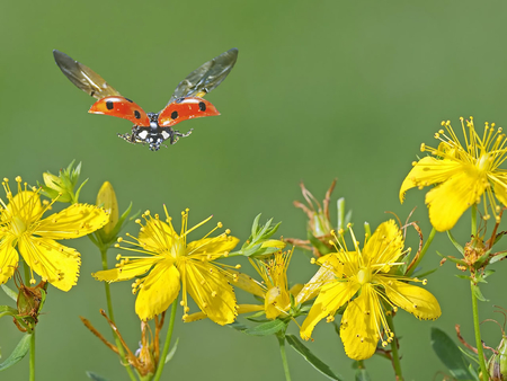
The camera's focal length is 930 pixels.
[request] From the camera, how far is the flying ladybug near (168, 115)?
[reply] 109 mm or so.
